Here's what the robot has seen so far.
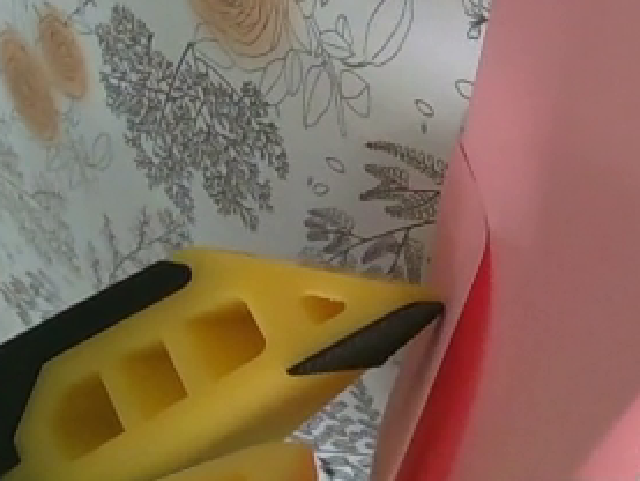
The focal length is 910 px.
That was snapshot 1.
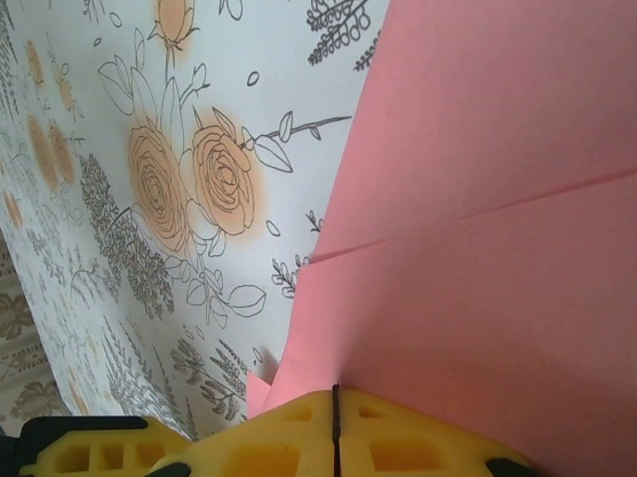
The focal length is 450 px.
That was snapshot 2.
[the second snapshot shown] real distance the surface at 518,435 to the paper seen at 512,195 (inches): 1.3
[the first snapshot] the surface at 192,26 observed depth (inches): 8.4
